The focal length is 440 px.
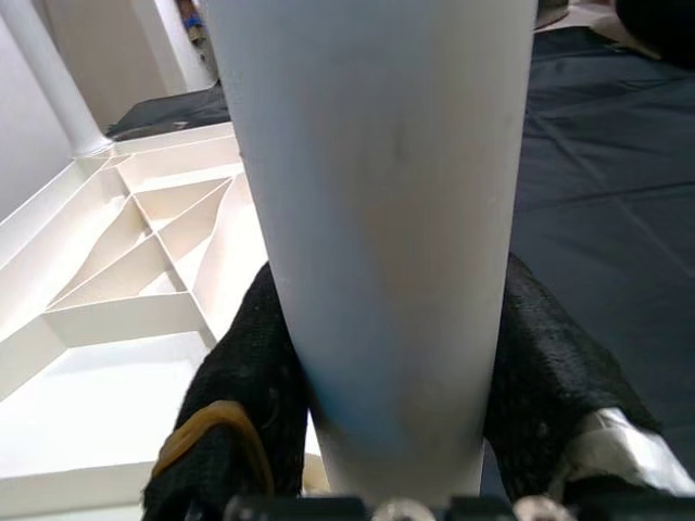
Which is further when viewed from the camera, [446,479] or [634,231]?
[634,231]

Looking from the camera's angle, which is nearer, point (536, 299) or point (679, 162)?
point (536, 299)

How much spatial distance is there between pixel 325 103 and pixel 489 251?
2.7 cm

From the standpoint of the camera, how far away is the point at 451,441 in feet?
0.223

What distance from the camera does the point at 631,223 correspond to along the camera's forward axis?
0.318 metres

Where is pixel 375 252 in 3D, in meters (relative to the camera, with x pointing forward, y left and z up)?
(0.052, -0.003, 0.000)

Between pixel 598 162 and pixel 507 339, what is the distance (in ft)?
1.325

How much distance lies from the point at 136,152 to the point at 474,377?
1.891 feet

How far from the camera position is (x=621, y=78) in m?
0.556

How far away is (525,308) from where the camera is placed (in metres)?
0.065

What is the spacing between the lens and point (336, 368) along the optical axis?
6.1cm

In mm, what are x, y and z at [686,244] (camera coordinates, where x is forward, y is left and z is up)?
(290, -228, 5)

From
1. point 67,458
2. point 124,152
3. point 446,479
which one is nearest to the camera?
point 446,479

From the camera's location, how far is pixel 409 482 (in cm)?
7.2

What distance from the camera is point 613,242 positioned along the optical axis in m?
0.305

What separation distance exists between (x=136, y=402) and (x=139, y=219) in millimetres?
217

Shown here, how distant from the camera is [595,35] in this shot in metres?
0.739

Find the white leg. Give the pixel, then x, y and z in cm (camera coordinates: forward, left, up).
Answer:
[380, 217], at (5.1, -0.4, 0.4)
